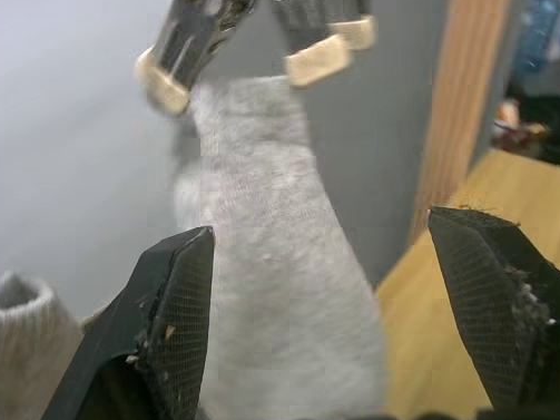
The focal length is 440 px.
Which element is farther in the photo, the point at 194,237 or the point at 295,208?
the point at 295,208

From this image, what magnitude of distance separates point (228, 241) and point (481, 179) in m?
0.37

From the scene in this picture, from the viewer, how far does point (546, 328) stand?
0.205 ft

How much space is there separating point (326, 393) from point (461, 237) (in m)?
0.09

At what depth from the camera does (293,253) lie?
0.15 m

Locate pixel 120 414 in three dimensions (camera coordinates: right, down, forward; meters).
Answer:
(-0.023, 0.030, 0.064)

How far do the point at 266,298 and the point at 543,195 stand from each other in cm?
37.2

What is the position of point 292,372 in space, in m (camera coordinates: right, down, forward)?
(0.004, 0.058, 0.157)

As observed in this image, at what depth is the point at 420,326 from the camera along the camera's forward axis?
291 mm

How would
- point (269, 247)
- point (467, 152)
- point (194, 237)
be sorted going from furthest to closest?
point (467, 152) → point (269, 247) → point (194, 237)

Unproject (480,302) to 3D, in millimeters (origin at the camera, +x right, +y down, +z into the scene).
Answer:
(37, 17, 81)

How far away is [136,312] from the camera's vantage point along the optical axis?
0.07 m

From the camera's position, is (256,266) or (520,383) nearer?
(520,383)

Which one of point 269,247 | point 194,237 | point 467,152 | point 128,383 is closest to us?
point 128,383

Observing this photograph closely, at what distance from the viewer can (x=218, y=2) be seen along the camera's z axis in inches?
5.01

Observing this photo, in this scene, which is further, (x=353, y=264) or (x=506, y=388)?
(x=353, y=264)

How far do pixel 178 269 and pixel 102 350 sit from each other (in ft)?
0.07

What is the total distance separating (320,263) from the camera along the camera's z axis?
15.1 cm

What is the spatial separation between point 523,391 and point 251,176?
3.90 inches

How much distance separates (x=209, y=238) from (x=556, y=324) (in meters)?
0.08

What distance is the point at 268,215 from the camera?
146mm

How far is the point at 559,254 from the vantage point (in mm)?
346

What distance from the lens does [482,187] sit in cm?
43.1
